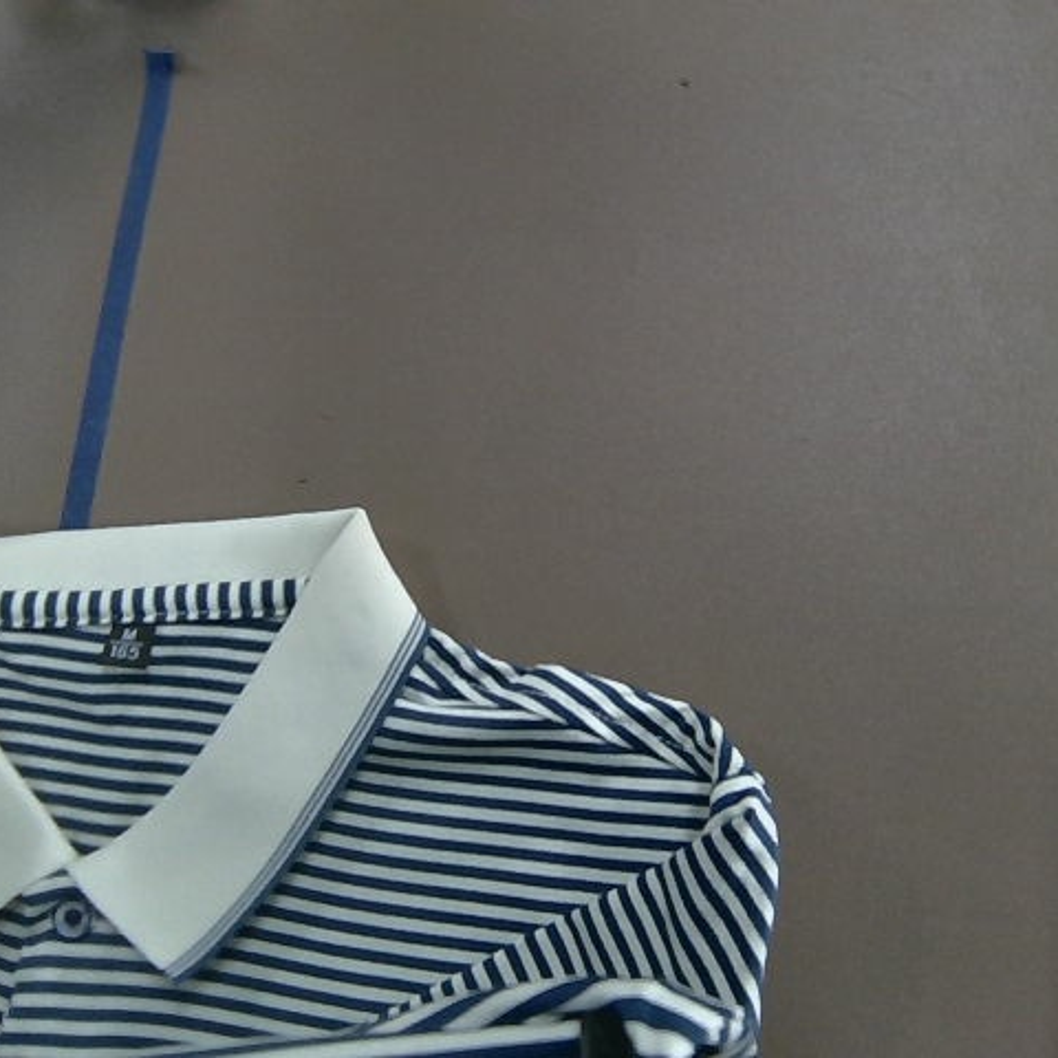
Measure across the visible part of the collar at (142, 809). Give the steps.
True size ≈ 12.7 cm
Edge pixels: (124, 527), (153, 965)
Size in pixels = √((153 − 124)² + (965 − 527)²) = 439 px
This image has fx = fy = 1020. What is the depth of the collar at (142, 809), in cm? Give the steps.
Depth = focal length × true size ÷ size in pixels = 1020 × 12.7 ÷ 439 = 29.5 cm
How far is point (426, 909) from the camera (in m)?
0.270
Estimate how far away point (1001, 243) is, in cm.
30.2
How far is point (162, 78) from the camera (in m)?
0.363
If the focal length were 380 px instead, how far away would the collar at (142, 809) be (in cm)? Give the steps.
Depth = focal length × true size ÷ size in pixels = 380 × 12.7 ÷ 439 = 11.0 cm
